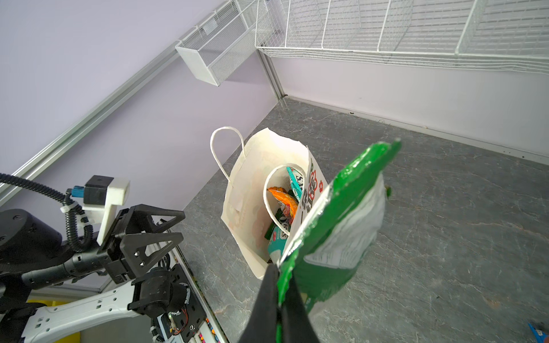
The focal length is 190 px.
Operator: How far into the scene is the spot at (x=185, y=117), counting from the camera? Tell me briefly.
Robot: The camera is 694mm from the spot at (x=185, y=117).
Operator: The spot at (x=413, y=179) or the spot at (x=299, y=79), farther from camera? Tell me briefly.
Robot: My answer is the spot at (x=299, y=79).
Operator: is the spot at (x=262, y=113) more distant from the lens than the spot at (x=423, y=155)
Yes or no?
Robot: Yes.
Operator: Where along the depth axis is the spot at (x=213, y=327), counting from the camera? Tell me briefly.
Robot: Its depth is about 482mm.
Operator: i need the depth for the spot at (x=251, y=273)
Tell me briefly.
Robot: The depth is 518mm.
